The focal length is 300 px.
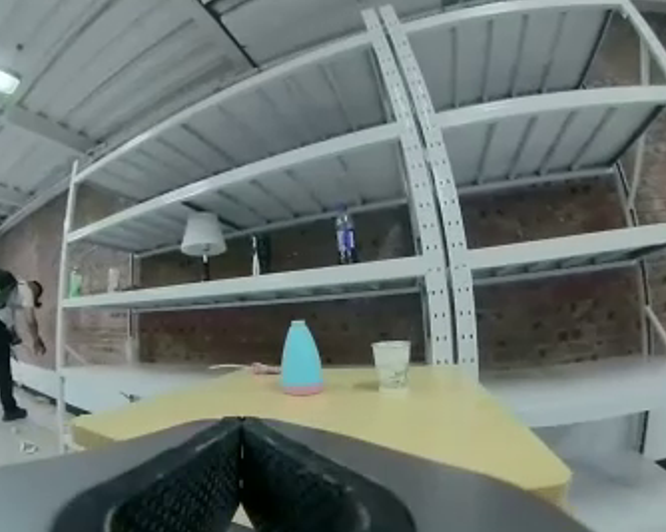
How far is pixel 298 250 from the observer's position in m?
1.655

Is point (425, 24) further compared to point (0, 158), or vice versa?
point (0, 158)

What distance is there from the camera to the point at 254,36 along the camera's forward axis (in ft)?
5.018

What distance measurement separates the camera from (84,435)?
0.289 m

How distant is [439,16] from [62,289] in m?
2.256

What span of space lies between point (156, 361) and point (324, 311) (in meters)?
1.265

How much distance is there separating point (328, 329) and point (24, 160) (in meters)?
3.874

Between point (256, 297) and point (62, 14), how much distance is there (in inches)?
88.41

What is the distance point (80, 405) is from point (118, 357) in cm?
74.7

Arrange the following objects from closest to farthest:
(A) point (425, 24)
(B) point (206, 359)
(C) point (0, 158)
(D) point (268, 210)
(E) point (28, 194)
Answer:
(A) point (425, 24) < (D) point (268, 210) < (B) point (206, 359) < (C) point (0, 158) < (E) point (28, 194)

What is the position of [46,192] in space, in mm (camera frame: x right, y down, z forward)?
(-3301, -927, 2469)

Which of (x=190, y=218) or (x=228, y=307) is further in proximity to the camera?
(x=228, y=307)

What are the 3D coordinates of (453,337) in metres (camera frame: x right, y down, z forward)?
(0.326, 0.187, 0.808)

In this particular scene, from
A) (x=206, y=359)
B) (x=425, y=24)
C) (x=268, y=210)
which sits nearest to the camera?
(x=425, y=24)

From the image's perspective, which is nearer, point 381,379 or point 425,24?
point 381,379

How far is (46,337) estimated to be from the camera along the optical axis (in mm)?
2221

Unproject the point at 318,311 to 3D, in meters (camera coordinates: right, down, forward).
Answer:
(-0.073, 0.238, 1.566)

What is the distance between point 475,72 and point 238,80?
1477 mm

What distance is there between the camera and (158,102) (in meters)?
2.189

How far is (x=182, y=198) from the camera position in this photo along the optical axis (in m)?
1.112

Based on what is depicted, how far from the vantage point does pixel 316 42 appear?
5.478 ft

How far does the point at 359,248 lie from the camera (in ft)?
5.123

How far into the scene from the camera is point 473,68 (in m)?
1.187
